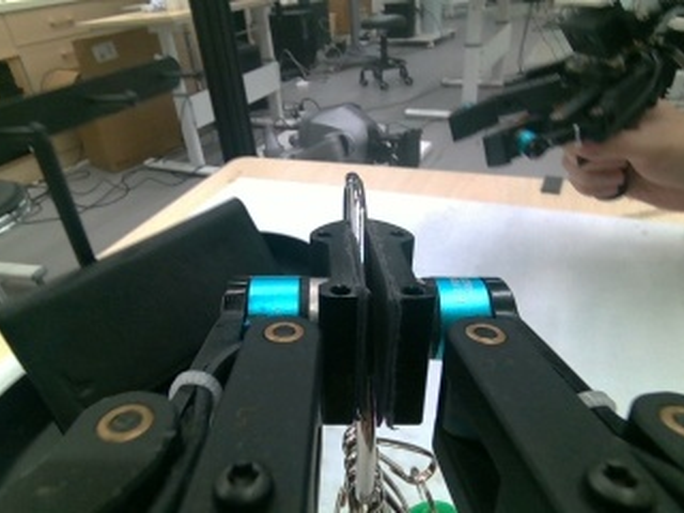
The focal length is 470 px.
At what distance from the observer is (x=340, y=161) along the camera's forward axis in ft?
6.45

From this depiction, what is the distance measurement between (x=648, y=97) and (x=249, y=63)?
98.04 inches

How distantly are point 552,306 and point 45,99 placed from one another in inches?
14.67

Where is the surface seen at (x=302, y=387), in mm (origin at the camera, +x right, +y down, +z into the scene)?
(-5, 17, 61)

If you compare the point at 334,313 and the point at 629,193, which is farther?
the point at 629,193

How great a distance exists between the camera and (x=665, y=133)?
1.038 feet

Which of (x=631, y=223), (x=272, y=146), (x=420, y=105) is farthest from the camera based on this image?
(x=420, y=105)

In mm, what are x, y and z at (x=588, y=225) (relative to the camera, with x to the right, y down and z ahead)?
(237, -30, 459)

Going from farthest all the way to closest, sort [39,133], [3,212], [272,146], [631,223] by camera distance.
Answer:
[272,146] → [3,212] → [631,223] → [39,133]

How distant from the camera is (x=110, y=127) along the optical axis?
2.29m

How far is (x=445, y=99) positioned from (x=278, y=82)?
1.04m

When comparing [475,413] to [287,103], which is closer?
[475,413]

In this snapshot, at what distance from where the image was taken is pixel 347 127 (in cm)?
195.2

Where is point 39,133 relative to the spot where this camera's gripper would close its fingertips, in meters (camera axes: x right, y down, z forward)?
(-0.174, -0.077, 0.137)

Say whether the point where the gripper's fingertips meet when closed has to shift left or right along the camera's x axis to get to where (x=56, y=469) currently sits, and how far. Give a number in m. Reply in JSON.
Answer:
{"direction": "left", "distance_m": 0.034}

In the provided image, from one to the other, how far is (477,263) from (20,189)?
1013 mm

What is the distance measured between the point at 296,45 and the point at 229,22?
2584mm

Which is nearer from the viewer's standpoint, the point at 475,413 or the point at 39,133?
the point at 475,413

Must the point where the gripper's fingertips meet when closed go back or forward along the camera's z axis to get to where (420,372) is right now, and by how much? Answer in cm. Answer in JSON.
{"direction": "back", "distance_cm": 2.9}

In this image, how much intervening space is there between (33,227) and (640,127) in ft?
7.37

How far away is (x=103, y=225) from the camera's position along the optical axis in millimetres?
1917

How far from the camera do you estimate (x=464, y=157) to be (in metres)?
2.20

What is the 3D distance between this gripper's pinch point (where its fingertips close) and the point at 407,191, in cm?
48.4

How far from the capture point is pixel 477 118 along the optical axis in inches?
14.57

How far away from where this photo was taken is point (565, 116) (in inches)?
12.01

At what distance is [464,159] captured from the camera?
216.7 cm

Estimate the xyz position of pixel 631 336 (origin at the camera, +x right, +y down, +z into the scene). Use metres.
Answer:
(0.202, 0.056, 0.334)
